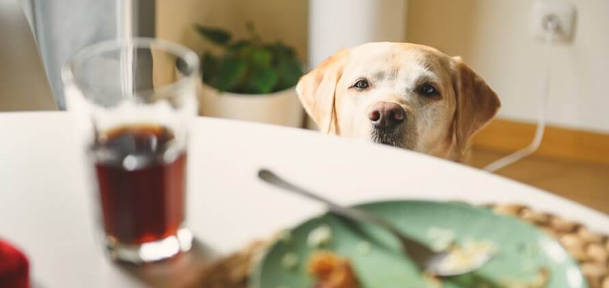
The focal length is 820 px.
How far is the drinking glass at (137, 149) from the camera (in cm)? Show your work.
Opposite edges: (132, 38), (132, 263)
Actual size ~ 19.4 cm
Apparent size = 263 - 38 = 225 px
Depth = focal length * actual size / apparent size = 820 * 19.4 / 225 = 70.7 cm
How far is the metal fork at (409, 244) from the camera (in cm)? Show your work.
Opposite edges: (257, 176), (492, 257)
Actual size ~ 22.1 cm
Apparent size = sqrt((492 - 257)**2 + (257 - 176)**2) = 249 px
Depth = focal length * actual size / apparent size = 820 * 22.1 / 249 = 72.8 cm
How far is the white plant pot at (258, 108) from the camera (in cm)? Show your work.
Opposite edges: (199, 96), (303, 108)
Actual size ~ 31.5 cm
Apparent size = sqrt((303 - 199)**2 + (108 - 96)**2) = 105 px
Depth = focal length * actual size / apparent size = 820 * 31.5 / 105 = 246.0 cm
